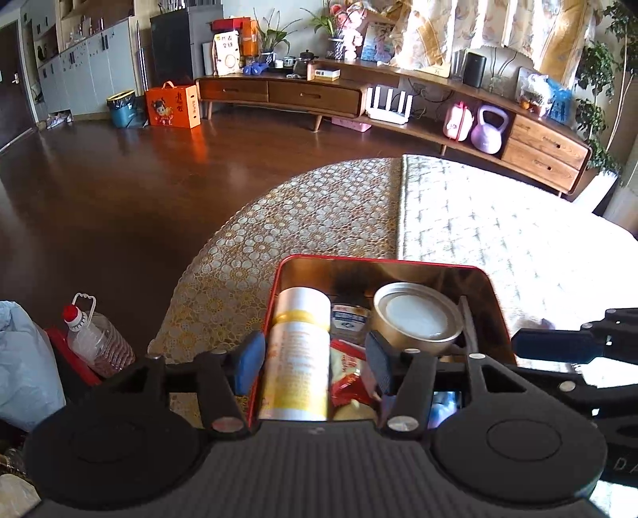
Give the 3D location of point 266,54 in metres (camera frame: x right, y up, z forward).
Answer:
(-0.338, 1.438, 1.647)

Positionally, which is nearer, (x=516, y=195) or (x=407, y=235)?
(x=407, y=235)

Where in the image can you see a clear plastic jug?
[98, 343]

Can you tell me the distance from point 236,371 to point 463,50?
1913 millimetres

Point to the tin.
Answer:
[383, 263]

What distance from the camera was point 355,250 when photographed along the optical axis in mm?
344

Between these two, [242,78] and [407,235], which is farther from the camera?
[242,78]

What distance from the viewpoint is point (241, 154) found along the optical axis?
155.2cm

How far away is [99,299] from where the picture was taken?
873 millimetres

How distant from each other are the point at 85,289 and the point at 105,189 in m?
0.752

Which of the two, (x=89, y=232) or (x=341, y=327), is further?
(x=89, y=232)

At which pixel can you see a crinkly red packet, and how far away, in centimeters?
(351, 375), 20.3 centimeters

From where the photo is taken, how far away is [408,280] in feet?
0.840

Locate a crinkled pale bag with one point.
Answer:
[24, 367]

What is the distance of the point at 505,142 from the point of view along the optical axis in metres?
1.290

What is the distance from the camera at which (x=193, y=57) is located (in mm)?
1555

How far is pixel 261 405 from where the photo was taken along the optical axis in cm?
17.5

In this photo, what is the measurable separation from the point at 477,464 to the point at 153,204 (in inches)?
57.95

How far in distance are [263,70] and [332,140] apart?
700 mm

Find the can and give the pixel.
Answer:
[417, 315]

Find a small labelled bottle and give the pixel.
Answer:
(349, 317)

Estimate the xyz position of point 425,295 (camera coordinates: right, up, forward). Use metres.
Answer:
(0.095, -0.026, 0.248)

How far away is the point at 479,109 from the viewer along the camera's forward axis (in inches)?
50.74
